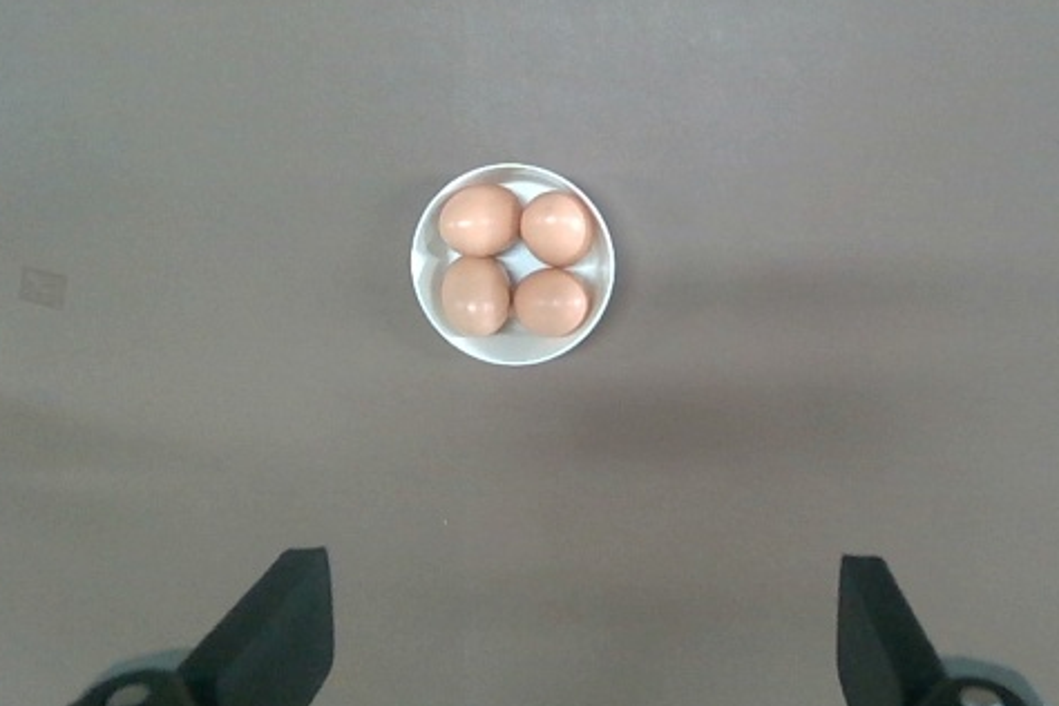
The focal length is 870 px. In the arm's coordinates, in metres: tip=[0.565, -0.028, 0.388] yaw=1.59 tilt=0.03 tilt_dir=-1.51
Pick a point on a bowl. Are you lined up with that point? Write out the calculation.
Bowl: pixel (514, 345)
Going straight down, the gripper lands at: (644, 282)
Offset right in the picture ≈ -0.077 m
Offset up in the picture ≈ -0.032 m
Picture right, in the arm's axes = (cos(yaw), sin(yaw)) = (cos(1.59), sin(1.59)) = (-0.019, 1.000)
Picture up, in the arm's axes = (-sin(yaw), cos(yaw)) = (-1.000, -0.019)
Move = offset right × picture right + offset up × picture up = -0.077 × (-0.019, 1.000) + (-0.032) × (-1.000, -0.019) = (0.033, -0.076) m
New position = tip + move = (0.565, -0.028) + (0.033, -0.076) = (0.598, -0.104) m
Distance to move = √(0.033² + (-0.076)²) = 0.083 m
Lined up (within 0.02 m)? 0.083 ≥ 0.02, so no
